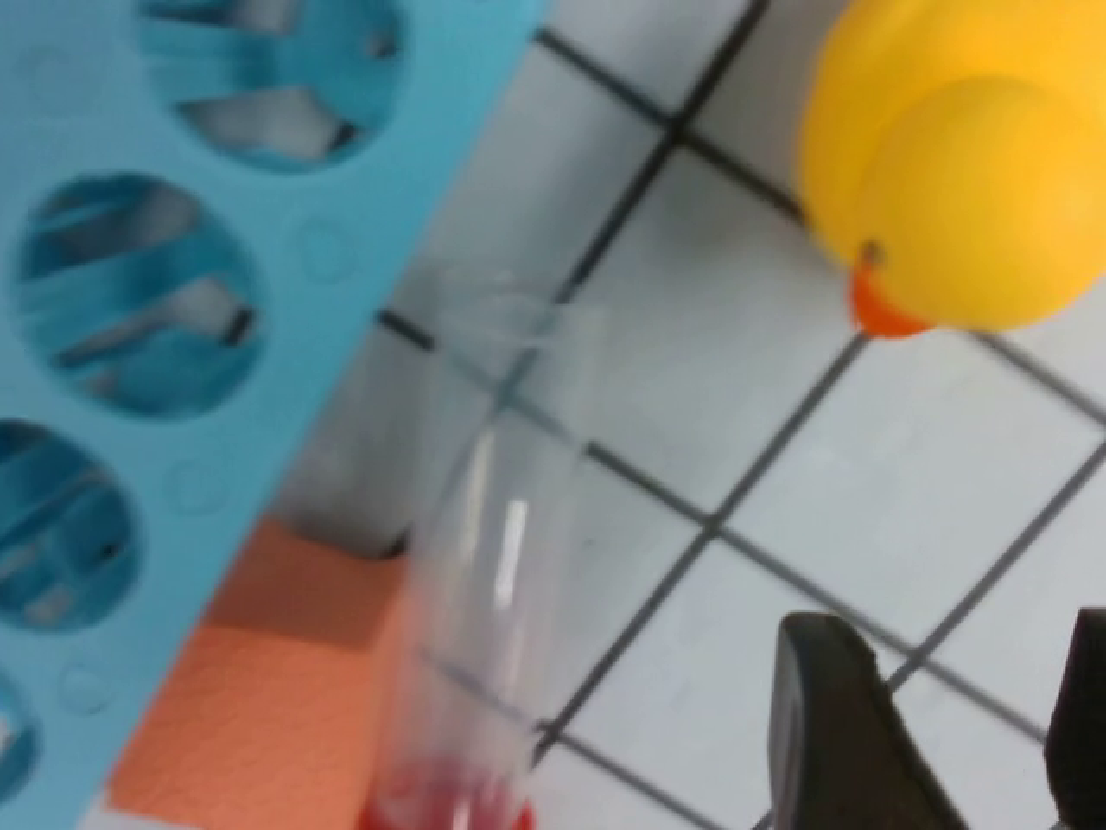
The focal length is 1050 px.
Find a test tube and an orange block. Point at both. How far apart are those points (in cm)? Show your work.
Test tube: pixel (515, 353), depth ≈ 16.0 cm
Orange block: pixel (260, 735), depth ≈ 14.3 cm
Offset in the image plane ≈ 6.3 cm
Depth offset = 16.0 − 14.3 = 1.7 cm
Distance = √(offset in the image plane² + depth offset²) = √(6.3² + 1.7²) = 6.5 cm
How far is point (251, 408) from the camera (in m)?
0.114
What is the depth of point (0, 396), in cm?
11.5
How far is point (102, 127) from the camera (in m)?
0.106
